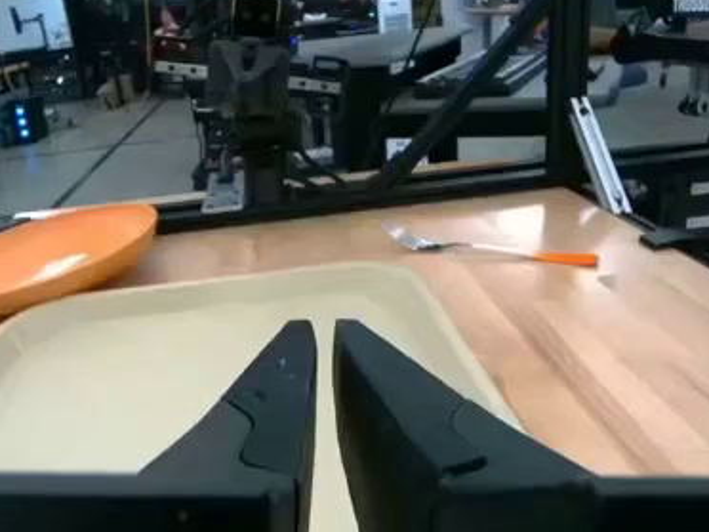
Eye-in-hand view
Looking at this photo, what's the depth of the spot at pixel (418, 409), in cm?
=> About 7.4 centimetres
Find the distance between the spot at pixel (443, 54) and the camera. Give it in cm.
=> About 125.4 centimetres
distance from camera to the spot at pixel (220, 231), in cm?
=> About 75.2 centimetres
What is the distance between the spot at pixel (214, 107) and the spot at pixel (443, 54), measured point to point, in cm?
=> About 80.8 centimetres
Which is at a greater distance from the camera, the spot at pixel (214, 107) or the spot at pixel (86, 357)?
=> The spot at pixel (214, 107)
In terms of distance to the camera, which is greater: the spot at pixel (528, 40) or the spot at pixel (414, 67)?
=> The spot at pixel (414, 67)
